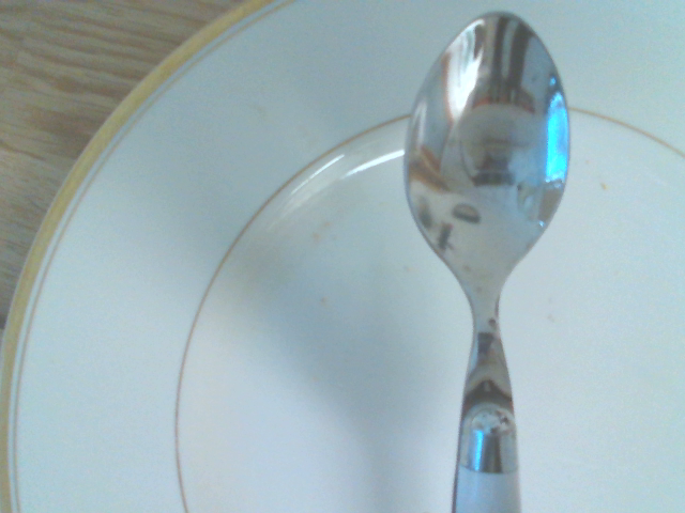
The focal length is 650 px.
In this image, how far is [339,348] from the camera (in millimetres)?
160

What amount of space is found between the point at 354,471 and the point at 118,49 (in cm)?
12.2

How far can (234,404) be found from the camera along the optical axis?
0.156m

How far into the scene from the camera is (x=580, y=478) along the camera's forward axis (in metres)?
0.157

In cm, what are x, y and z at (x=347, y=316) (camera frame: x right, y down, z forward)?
(0.1, 1.6, 16.0)

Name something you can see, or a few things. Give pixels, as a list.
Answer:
- teaspoon (488, 150)

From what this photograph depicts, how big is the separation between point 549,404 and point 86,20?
0.151 meters

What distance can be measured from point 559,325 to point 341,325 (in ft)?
0.173

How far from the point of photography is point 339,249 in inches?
6.33

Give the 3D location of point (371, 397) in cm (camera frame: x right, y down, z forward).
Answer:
(0.7, 3.6, 15.9)

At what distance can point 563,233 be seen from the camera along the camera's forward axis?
0.160 metres

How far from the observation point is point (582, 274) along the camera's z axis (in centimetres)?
15.9

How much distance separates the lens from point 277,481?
156 mm

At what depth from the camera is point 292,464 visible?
15.7 cm

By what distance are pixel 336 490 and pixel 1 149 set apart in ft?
0.395
